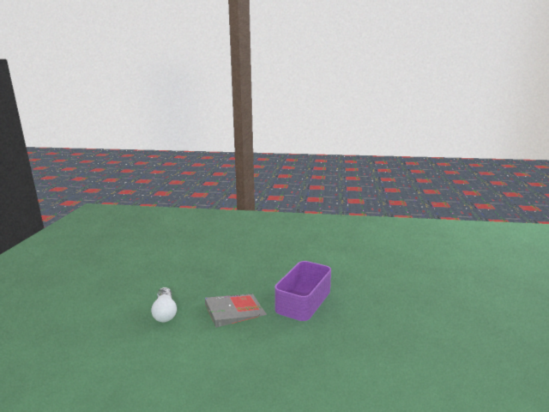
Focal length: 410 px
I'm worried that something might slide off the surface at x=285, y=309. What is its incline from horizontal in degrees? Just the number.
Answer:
90
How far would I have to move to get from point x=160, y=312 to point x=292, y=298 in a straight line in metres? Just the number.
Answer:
0.15
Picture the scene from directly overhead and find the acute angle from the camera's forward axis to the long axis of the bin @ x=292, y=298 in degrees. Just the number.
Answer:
29
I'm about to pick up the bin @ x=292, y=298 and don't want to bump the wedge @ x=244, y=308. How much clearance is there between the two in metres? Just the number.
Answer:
0.01
